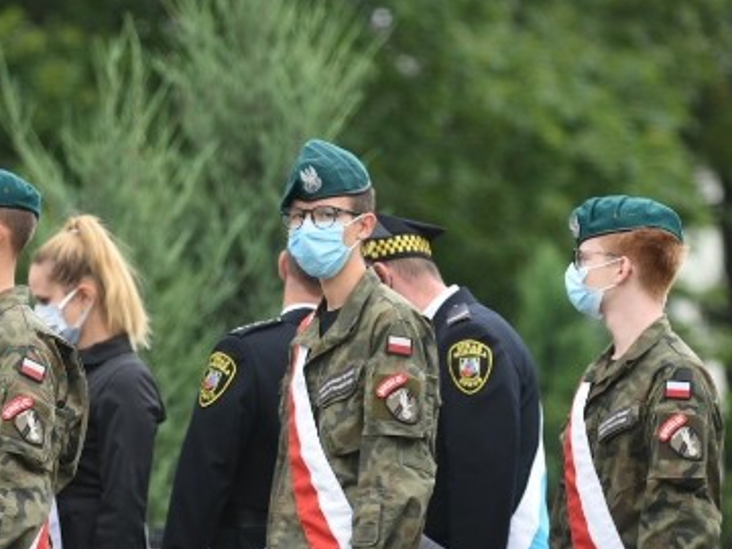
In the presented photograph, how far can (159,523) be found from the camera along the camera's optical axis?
83.4 feet

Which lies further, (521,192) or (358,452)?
(521,192)

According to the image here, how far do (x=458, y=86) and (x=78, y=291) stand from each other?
25819 mm

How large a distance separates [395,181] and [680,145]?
16.1 ft

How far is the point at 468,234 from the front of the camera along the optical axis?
44.7 m

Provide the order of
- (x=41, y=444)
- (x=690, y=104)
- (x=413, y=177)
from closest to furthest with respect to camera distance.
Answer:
(x=41, y=444) → (x=413, y=177) → (x=690, y=104)

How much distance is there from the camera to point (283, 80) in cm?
2825

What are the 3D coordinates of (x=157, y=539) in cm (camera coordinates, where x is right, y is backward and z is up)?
(-89, -2309, -113)

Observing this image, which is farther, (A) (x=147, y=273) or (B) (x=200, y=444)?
(A) (x=147, y=273)

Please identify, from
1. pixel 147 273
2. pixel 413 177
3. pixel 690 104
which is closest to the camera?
pixel 147 273

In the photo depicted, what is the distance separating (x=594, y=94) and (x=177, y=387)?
60.1 ft

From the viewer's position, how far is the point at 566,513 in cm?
1538

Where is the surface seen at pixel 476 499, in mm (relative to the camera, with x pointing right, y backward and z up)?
(326, -15895, -661)

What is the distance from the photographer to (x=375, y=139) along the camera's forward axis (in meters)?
43.2

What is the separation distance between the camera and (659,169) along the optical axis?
45.6 metres

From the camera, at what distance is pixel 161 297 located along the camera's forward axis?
88.4 feet

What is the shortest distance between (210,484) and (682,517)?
189cm

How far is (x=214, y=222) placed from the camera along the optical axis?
27.9m

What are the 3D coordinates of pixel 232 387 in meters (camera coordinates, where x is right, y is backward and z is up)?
(-0.40, -16.08, -0.34)

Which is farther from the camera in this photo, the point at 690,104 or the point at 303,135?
the point at 690,104

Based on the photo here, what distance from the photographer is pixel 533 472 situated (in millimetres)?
16928

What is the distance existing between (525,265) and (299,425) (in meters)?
30.0

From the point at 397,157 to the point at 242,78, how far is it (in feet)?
49.3
